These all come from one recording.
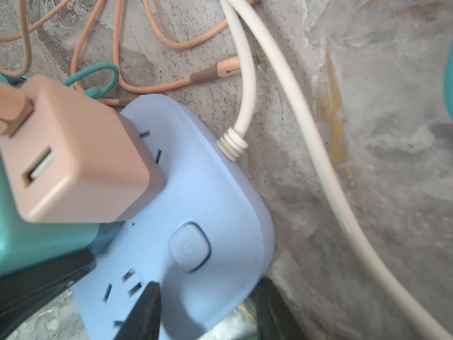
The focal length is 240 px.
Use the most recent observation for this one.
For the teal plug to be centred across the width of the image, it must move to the right.
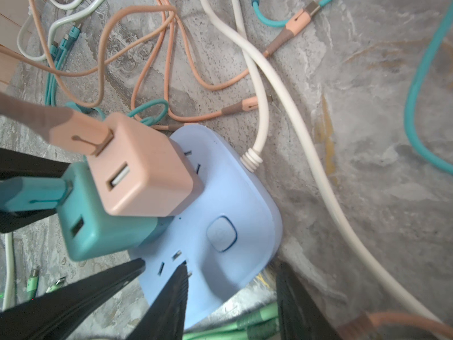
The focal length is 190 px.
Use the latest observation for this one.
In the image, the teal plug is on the left.
